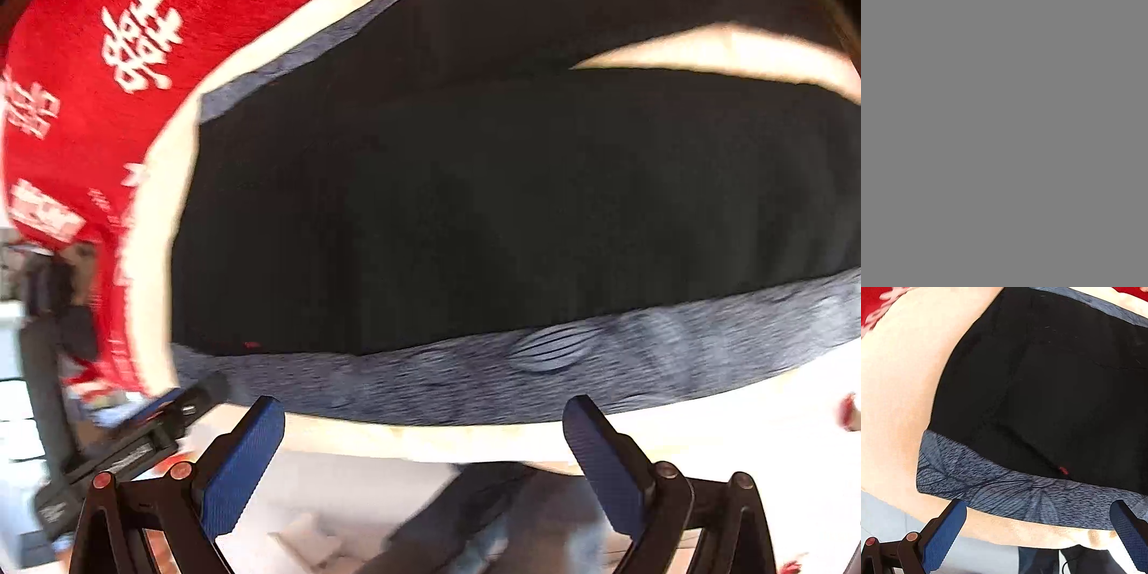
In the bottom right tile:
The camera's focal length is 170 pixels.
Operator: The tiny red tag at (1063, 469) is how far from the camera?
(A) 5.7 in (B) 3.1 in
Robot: A
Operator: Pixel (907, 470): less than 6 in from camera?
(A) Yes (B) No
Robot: B
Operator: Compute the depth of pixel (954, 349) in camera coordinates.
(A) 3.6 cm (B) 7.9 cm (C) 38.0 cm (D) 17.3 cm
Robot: D
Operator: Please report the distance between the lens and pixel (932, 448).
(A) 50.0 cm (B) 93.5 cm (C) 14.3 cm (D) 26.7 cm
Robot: C
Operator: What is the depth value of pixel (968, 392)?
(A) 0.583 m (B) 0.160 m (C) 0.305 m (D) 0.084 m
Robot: B
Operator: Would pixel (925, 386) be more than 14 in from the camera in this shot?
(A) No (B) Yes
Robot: A
